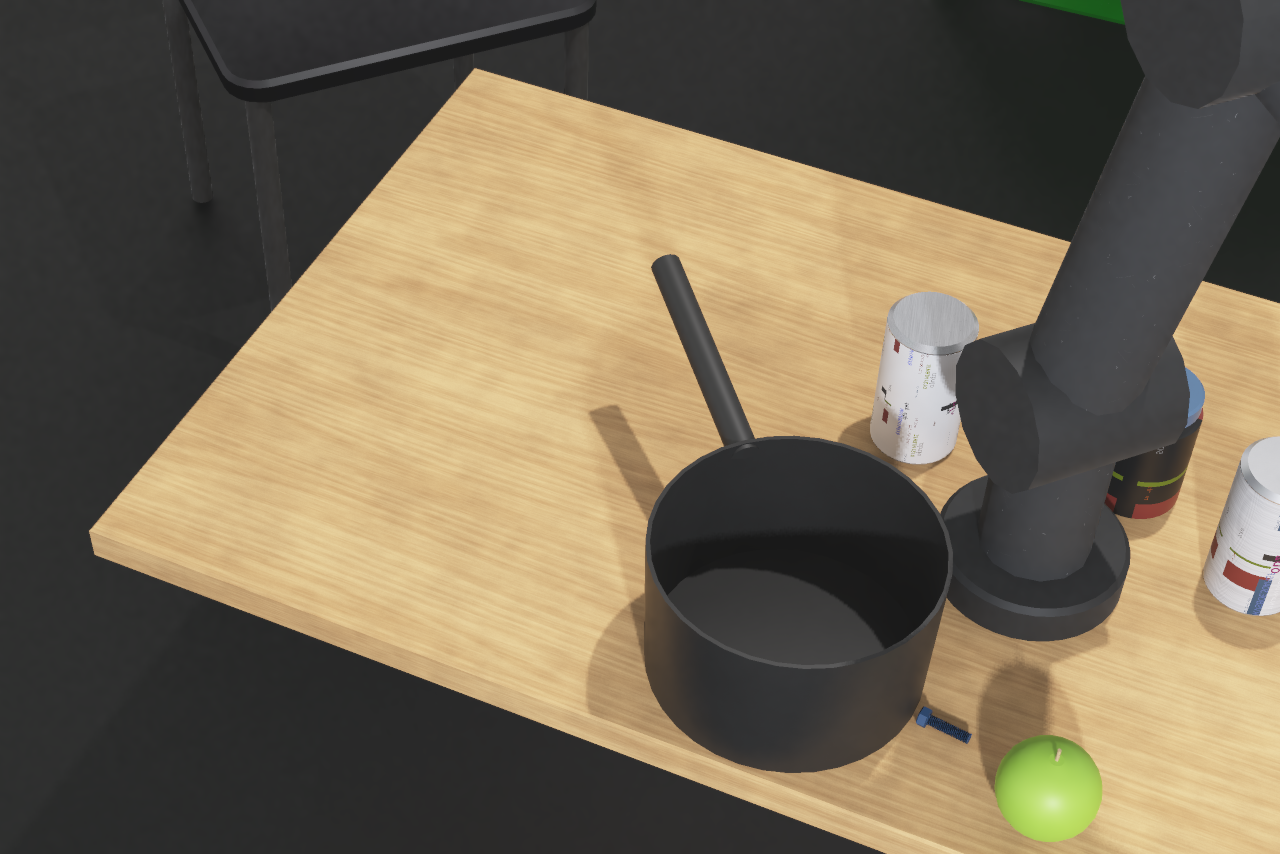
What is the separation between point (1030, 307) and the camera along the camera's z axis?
67.45 inches

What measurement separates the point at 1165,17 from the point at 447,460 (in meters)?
0.684

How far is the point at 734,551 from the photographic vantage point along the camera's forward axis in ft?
4.958

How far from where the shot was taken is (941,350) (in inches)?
59.04

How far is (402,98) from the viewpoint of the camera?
9.903 feet

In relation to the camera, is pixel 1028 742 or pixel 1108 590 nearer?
pixel 1028 742

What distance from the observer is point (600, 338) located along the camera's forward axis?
1.671 m

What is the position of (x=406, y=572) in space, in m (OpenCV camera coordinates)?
(-0.165, 0.103, 1.497)

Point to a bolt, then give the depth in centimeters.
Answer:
(941, 725), 140.8 centimeters

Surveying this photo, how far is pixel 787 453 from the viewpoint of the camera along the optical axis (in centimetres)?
145.0

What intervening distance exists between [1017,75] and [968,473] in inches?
64.93

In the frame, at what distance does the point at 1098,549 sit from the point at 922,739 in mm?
197

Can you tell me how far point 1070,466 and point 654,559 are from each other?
0.281m

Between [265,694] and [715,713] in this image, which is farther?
[265,694]

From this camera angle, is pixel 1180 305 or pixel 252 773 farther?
pixel 252 773

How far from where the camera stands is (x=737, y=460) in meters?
1.445

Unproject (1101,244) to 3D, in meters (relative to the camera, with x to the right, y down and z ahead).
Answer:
(0.268, -0.106, 1.229)

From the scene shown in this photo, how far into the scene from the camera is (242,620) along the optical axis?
92.44 inches
